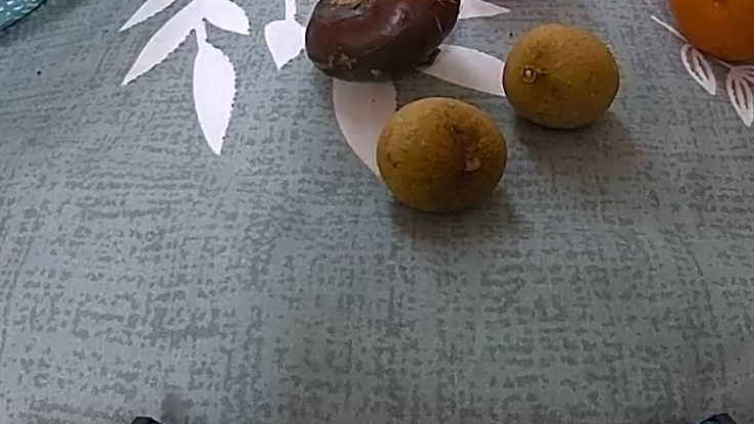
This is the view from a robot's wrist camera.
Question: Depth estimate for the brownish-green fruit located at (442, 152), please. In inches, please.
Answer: 5.1 inches

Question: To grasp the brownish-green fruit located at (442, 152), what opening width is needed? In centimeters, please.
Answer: 2.8 centimeters

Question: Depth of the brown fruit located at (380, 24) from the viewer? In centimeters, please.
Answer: 15.4 centimeters

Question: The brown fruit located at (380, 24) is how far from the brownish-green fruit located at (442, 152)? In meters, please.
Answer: 0.047 meters

